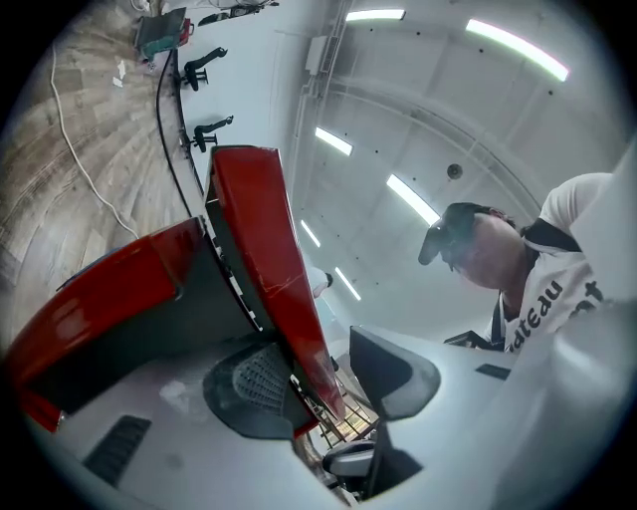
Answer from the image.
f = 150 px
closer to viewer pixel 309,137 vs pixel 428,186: pixel 428,186
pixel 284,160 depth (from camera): 420 centimetres
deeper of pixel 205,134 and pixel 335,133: pixel 335,133
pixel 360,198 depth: 388 centimetres
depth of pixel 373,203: 362 centimetres
